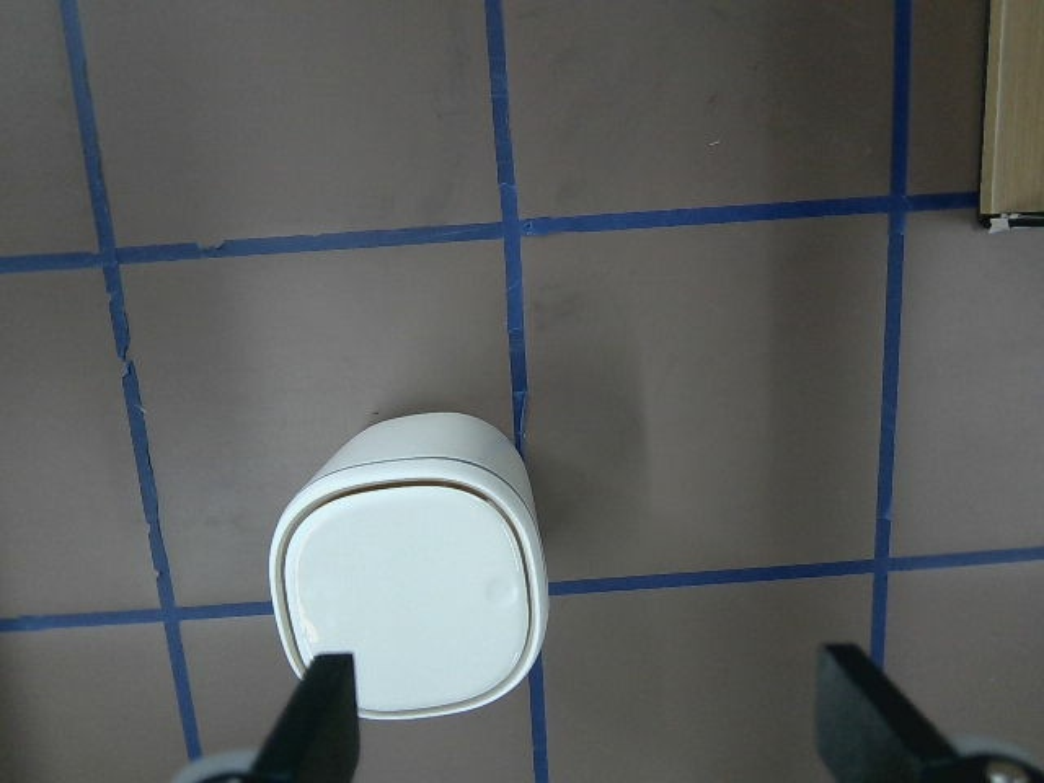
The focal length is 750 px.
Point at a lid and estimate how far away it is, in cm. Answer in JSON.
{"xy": [403, 575], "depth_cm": 34.9}
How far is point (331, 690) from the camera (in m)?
0.129
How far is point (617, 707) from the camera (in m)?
0.524
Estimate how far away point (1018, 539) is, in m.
0.504
